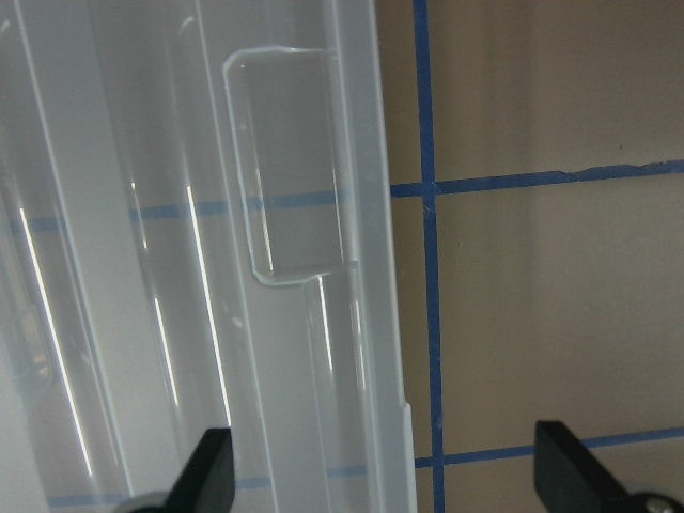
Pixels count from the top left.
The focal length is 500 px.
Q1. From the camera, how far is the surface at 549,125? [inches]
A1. The surface at 549,125 is at a depth of 14.5 in.

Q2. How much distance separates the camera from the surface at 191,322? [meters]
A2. The range from the camera to the surface at 191,322 is 0.392 m.

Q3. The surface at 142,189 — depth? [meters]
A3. Measured from the camera, the surface at 142,189 is 0.364 m away.

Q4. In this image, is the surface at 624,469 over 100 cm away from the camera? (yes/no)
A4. No.

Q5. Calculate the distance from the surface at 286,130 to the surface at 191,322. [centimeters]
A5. Measured point to point, the surface at 286,130 and the surface at 191,322 are 16.6 cm apart.

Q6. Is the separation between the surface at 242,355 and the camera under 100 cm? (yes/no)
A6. Yes.

